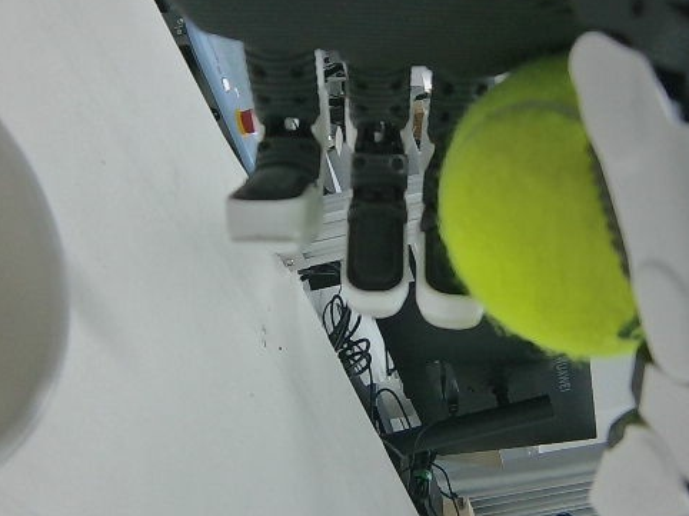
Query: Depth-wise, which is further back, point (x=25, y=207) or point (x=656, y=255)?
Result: point (x=25, y=207)
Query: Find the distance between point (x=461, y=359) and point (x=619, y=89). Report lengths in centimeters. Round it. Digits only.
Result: 107
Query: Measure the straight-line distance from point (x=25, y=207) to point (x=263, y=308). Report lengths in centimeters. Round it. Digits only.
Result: 41
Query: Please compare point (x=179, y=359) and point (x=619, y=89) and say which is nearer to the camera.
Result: point (x=619, y=89)
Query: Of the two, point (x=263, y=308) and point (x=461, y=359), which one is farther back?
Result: point (x=461, y=359)
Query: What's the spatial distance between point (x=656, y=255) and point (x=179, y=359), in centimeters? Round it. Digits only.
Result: 38
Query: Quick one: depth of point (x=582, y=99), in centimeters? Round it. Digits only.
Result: 8
